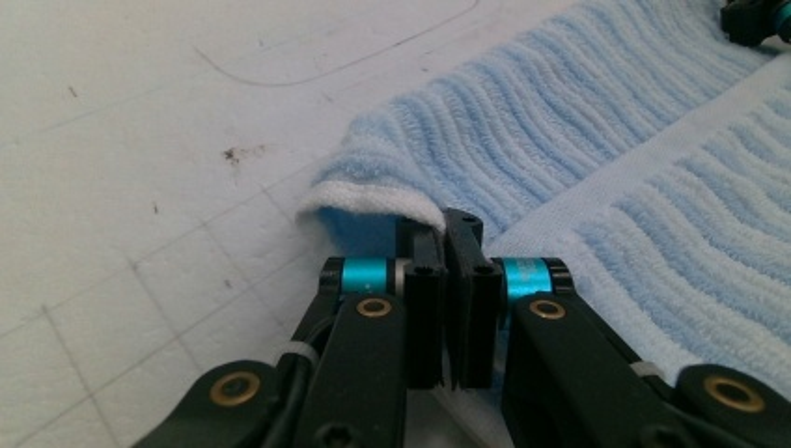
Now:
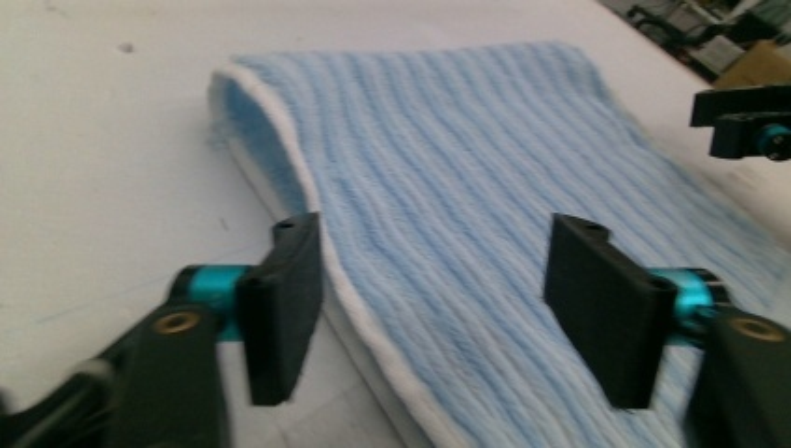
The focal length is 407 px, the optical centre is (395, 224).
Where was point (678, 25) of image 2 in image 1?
out of view
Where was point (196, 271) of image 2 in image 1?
on the gripper
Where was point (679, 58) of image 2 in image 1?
out of view
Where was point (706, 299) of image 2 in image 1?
on the gripper
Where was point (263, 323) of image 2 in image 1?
on the gripper
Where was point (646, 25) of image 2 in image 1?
out of view
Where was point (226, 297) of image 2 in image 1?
on the gripper
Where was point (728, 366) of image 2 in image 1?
on the gripper
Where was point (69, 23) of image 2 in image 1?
out of view
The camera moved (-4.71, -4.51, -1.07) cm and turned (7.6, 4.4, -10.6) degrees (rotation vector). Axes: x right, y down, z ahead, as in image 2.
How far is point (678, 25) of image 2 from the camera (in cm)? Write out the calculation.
In image 1: out of view, so can't triangulate
Estimated depth ≈ 294.5 cm
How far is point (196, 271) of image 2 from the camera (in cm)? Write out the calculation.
In image 1: it moves with the camera, so can't triangulate
Estimated depth ≈ 7.6 cm
